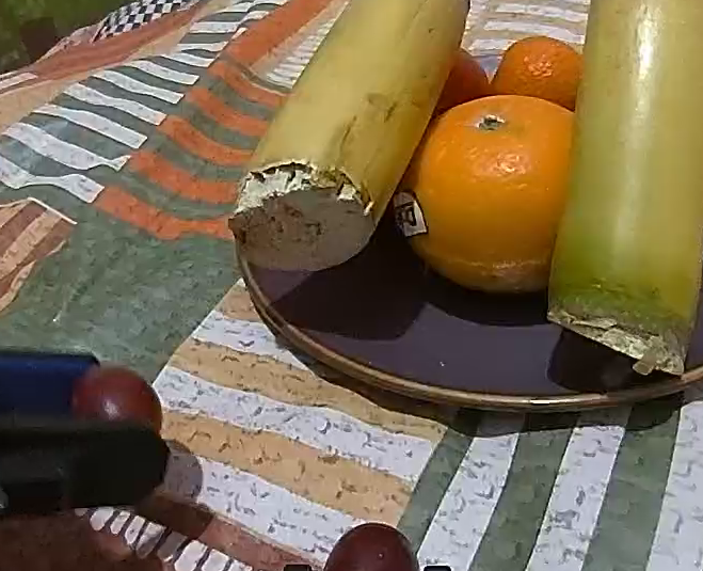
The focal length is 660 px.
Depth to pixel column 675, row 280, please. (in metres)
0.127 m.

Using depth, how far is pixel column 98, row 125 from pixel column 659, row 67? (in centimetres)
29.2 cm.

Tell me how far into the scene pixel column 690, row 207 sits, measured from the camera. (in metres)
0.130 m.

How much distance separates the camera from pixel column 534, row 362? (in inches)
6.3 in.

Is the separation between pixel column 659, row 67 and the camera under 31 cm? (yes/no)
Yes.

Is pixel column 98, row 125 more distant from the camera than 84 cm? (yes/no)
No.

